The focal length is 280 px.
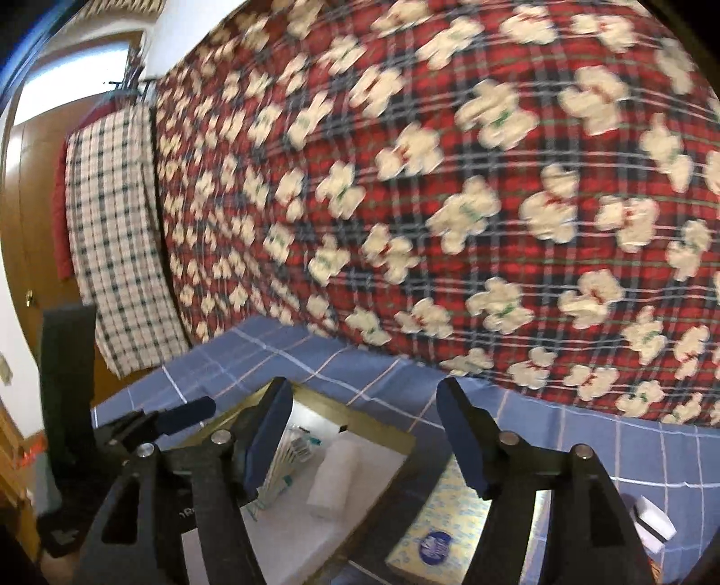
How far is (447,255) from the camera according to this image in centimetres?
29.1

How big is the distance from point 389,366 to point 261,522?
0.28 metres

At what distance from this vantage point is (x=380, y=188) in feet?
0.96

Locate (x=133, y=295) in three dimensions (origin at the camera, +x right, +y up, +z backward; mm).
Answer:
(-806, 50, -723)

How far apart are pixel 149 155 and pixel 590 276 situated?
114.2 cm

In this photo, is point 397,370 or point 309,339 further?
point 309,339

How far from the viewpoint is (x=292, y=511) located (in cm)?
20.3

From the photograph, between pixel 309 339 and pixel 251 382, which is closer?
pixel 251 382

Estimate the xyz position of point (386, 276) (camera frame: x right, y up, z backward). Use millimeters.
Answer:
(29, 42, -351)

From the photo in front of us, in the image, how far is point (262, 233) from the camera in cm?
45.2

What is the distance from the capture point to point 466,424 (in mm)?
83

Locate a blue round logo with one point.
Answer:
(435, 549)

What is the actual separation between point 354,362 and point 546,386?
0.28 meters

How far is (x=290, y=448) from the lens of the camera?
0.797 feet

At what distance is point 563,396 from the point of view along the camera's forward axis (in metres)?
0.29

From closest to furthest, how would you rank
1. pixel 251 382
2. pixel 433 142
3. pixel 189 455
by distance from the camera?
pixel 189 455 → pixel 433 142 → pixel 251 382

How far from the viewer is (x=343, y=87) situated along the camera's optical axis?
26.5 cm

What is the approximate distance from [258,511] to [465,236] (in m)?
0.35
